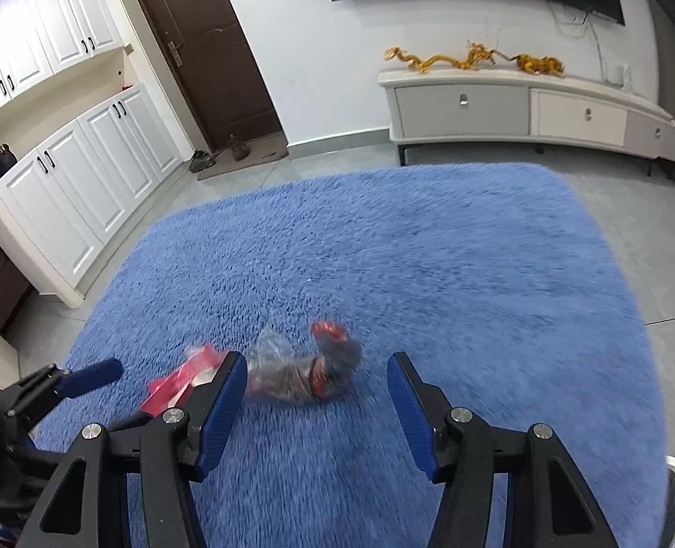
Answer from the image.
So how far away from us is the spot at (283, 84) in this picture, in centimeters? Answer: About 128 centimeters.
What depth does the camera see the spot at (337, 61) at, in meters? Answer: Maybe 1.15 meters.
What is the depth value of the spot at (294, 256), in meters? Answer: Close to 0.25 meters.
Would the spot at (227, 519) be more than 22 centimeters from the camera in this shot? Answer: no
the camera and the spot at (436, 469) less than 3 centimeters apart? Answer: no
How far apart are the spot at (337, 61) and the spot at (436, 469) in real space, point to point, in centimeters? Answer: Somewhere around 153 centimeters.
